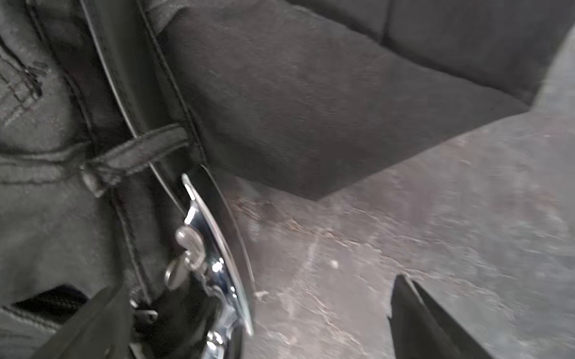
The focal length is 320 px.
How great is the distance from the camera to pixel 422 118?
8.65 inches

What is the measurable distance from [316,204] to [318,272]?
38 mm

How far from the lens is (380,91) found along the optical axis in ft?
0.70

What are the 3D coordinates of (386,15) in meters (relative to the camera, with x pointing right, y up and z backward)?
(0.066, 0.104, -0.213)

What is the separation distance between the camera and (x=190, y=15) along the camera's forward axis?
0.17 meters

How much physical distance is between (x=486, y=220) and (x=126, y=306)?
222 mm

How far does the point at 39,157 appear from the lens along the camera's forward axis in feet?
0.37

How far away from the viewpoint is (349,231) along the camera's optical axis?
211 mm

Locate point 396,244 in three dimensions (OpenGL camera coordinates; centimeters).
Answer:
(6.7, -3.7, -21.7)

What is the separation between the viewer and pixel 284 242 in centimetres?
20.3

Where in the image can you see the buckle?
[218,283]

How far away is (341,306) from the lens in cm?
21.0

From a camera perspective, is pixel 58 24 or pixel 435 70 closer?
pixel 58 24

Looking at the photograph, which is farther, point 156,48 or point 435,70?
point 435,70

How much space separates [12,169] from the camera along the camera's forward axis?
11.0cm

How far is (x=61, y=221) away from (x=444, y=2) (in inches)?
10.11
